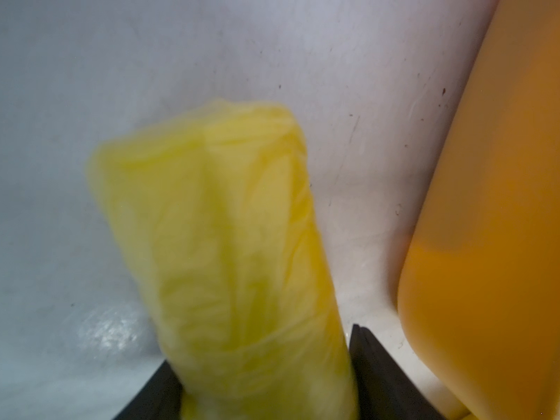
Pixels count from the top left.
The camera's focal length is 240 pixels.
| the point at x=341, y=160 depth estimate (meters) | 0.102 |
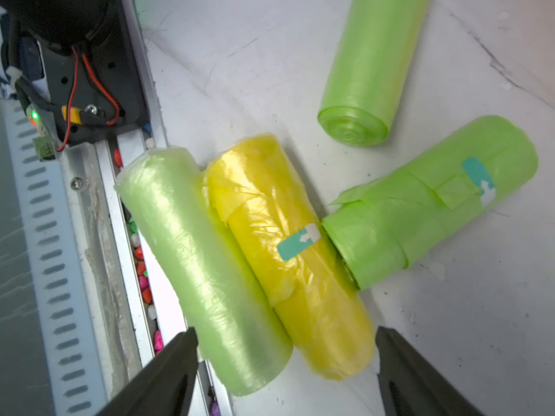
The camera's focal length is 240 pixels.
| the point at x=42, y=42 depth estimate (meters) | 0.198 |
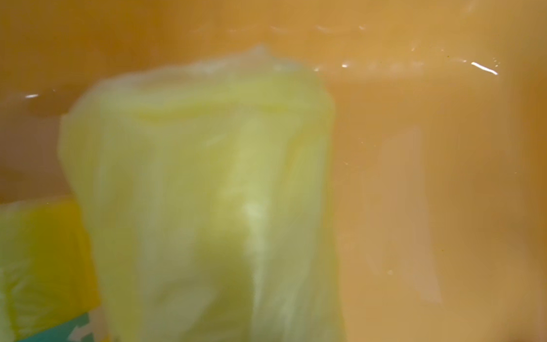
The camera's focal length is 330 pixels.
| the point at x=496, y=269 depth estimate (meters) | 0.188 |
